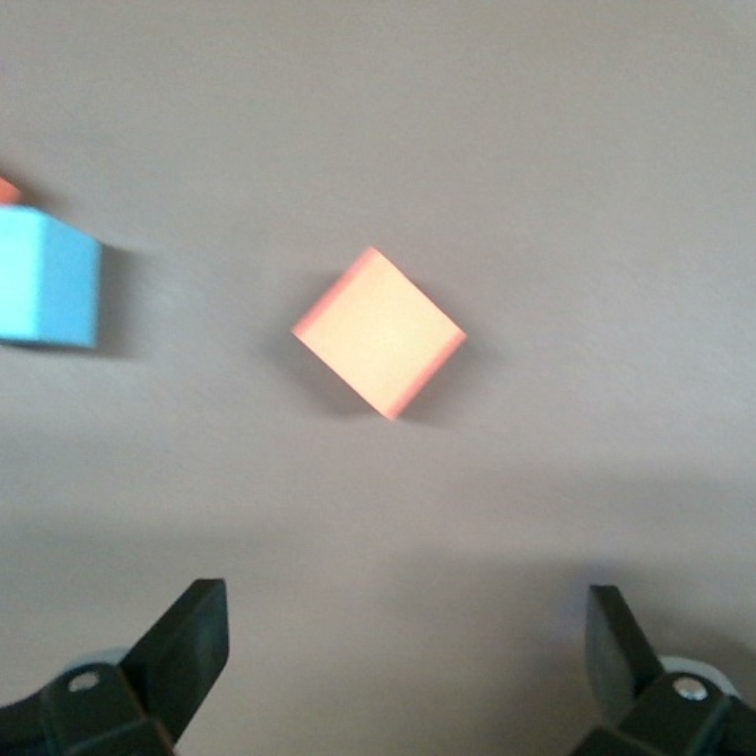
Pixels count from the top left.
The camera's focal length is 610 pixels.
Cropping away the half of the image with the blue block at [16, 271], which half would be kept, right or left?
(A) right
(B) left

A

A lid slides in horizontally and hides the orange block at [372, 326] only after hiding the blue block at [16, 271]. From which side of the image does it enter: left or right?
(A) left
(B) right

A

